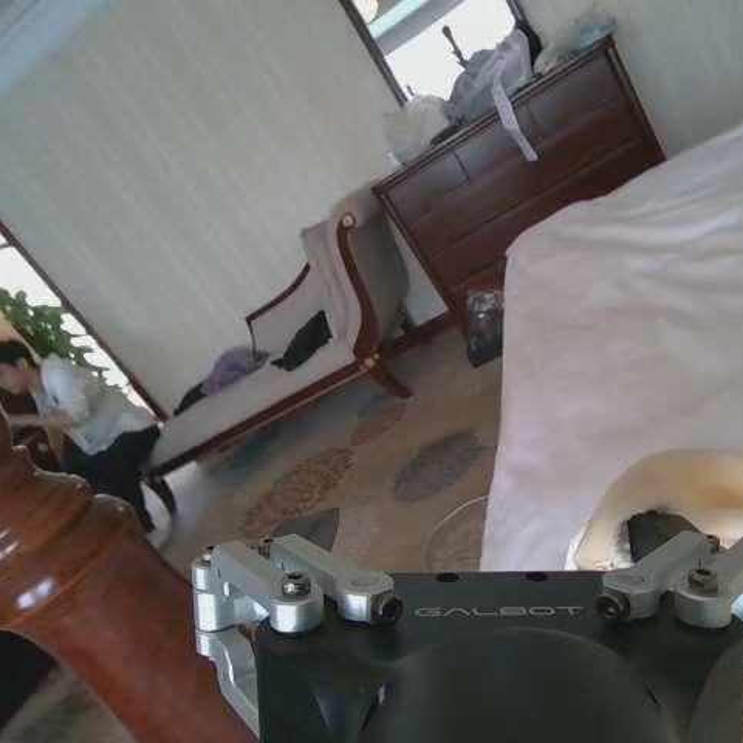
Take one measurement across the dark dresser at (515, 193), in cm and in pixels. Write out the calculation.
Actual size ≈ 114.3 cm
Edges: (418, 256), (643, 110)
Size in the image = sqrt((643 - 418)^2 + (256 - 110)^2) = 268 px
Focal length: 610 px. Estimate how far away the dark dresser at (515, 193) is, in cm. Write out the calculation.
Depth = focal length * actual size / size in the image = 610 * 114.3 / 268 = 260.2 cm
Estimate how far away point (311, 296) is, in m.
3.408
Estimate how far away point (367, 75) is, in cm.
300.2
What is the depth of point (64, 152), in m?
3.330
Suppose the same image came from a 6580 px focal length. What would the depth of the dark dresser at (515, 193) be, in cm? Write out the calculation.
Depth = focal length * actual size / size in the image = 6580 * 114.3 / 268 = 2806.3 cm
